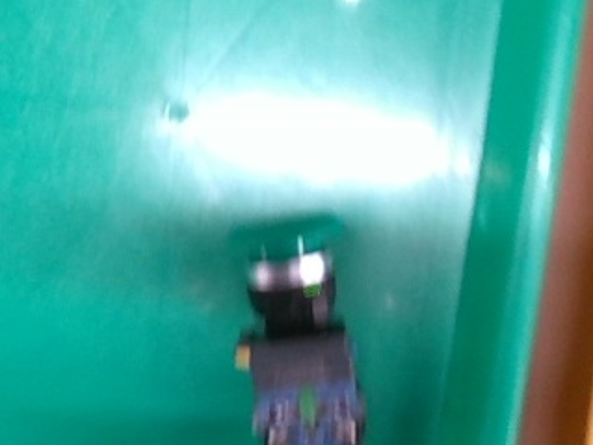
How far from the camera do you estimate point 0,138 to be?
258 millimetres

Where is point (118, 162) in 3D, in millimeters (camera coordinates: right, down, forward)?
(-64, -21, 257)

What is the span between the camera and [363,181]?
0.254m

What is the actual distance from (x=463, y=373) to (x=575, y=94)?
0.101 meters

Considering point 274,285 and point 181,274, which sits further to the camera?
point 181,274

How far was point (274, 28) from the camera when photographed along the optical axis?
0.253 metres

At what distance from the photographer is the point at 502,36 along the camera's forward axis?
0.248 metres

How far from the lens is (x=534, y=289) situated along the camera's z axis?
0.763ft

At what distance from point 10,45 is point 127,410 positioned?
0.138 meters

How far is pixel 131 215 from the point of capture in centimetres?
25.7

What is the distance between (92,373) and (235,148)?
0.322 feet

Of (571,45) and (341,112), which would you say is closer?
(571,45)

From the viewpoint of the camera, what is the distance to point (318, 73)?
0.253 meters

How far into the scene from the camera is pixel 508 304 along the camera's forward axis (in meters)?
0.236

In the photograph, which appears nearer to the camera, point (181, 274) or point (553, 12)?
point (553, 12)

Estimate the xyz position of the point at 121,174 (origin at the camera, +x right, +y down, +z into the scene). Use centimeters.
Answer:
(-6.3, -1.7, 25.7)

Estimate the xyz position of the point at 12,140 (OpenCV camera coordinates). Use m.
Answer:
(-0.103, -0.029, 0.258)

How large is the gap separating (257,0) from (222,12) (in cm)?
1.3

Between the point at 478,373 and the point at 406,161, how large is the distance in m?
0.076

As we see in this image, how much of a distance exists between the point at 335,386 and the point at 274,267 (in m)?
0.043

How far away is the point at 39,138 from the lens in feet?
0.844
